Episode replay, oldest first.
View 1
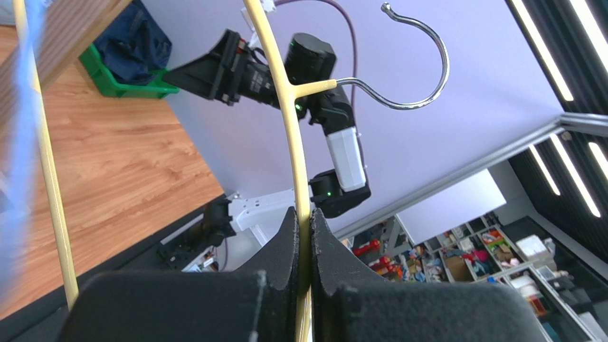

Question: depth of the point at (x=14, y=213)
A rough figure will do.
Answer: It's 19 inches away.

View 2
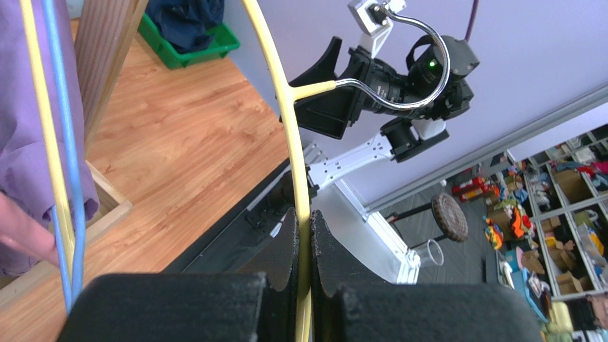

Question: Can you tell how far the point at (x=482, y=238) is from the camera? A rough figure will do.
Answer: It's about 148 inches away.

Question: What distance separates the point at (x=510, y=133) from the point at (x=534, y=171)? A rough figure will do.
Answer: They're about 211 inches apart.

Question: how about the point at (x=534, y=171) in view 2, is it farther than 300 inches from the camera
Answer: nope

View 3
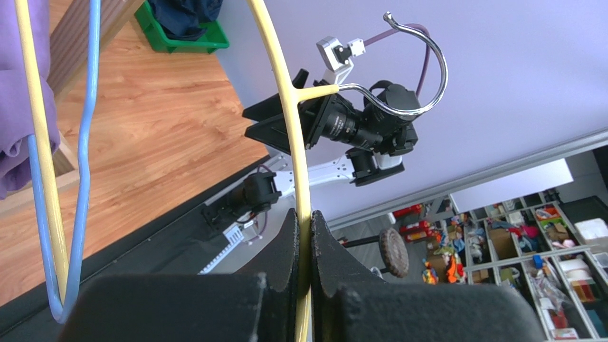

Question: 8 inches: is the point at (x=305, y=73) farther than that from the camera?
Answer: yep

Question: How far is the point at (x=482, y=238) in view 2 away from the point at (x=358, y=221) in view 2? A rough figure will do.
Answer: 136 inches or so.

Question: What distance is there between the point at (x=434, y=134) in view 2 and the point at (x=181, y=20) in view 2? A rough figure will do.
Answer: They're about 26 inches apart.

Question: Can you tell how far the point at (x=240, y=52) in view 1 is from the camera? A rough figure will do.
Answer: 18 inches or so.

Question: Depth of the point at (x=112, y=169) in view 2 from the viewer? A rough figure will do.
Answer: It's about 22 inches away.

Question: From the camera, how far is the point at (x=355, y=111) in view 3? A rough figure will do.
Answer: 18 inches from the camera.

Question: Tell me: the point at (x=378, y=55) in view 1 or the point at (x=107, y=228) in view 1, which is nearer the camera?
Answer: The point at (x=107, y=228) in view 1, I think.

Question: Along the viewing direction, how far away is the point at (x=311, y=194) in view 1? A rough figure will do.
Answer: Approximately 28 inches.

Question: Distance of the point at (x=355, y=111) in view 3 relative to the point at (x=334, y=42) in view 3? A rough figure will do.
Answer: Somewhere around 4 inches.

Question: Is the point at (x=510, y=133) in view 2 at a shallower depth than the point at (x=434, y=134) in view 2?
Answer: nope

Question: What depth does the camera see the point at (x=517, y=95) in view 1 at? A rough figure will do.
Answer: The point at (x=517, y=95) in view 1 sits about 31 inches away.

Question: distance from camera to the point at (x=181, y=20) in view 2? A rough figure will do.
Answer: 30 inches or so.

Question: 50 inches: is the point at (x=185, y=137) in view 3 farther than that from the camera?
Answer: nope

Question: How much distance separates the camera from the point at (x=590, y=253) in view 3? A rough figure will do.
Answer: I'd estimate 150 inches.

